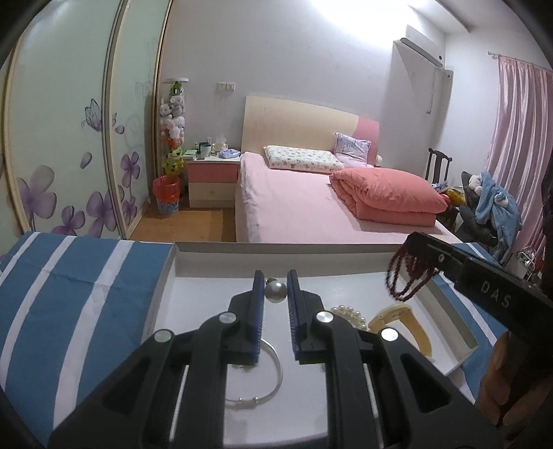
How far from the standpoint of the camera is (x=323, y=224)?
3.367ft

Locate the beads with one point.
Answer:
(408, 275)

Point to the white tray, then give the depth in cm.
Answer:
[203, 247], 23.8 cm

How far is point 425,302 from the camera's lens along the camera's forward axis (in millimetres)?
224

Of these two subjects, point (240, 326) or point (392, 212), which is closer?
point (240, 326)

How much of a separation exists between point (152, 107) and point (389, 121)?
8.391 feet

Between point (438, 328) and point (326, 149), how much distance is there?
81.96 inches

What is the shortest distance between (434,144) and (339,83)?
5.631ft

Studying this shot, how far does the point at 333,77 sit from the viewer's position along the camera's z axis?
1733mm

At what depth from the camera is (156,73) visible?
1351 mm

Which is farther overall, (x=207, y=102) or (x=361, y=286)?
(x=207, y=102)

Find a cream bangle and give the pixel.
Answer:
(420,329)

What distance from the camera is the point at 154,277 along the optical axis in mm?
219

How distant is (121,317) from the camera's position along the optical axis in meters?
0.160

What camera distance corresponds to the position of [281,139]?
192.6 cm

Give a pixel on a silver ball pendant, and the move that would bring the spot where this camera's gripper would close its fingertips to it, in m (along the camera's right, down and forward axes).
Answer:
[275, 292], offset (0.000, 0.002, -0.016)

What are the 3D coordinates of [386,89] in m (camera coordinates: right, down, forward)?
(1.282, -1.572, 1.845)

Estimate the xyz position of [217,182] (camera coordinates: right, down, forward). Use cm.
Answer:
(-50.7, -37.4, 176.1)

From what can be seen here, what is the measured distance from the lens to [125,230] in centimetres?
127.8

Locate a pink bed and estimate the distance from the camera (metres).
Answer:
(311, 206), 1.164 metres

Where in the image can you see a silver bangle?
(272, 377)

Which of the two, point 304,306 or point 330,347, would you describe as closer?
point 330,347
